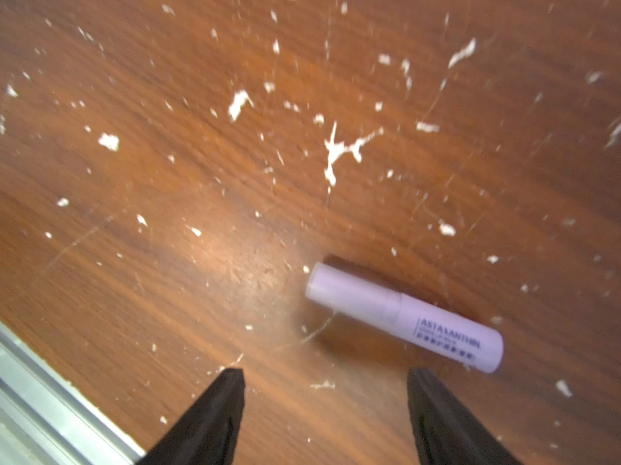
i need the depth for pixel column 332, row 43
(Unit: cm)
13.0
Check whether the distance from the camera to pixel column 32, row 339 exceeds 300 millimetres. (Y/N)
N
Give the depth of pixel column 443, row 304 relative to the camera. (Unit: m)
0.121
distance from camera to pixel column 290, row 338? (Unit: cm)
13.7
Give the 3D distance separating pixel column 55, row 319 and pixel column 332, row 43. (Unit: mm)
227
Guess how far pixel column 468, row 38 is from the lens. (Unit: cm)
11.7
